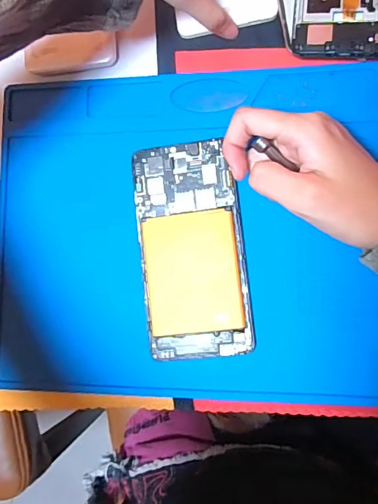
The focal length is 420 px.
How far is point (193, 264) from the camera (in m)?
0.29
